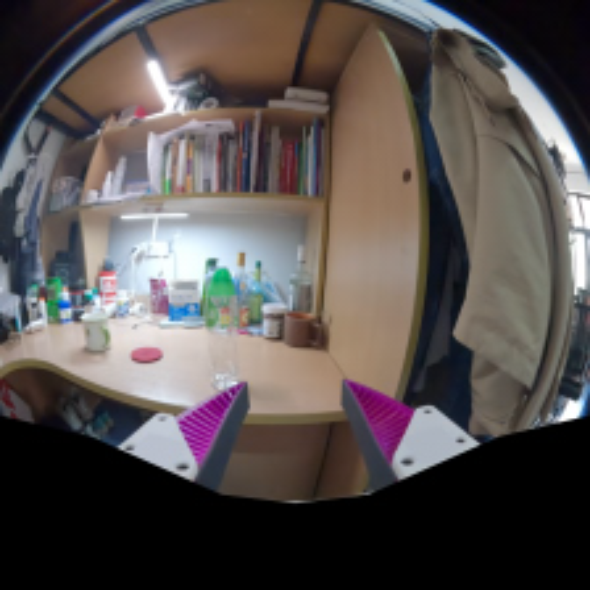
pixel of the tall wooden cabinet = <377, 225>
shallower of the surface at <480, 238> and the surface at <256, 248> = surface at <480, 238>
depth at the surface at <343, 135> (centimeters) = 55.9
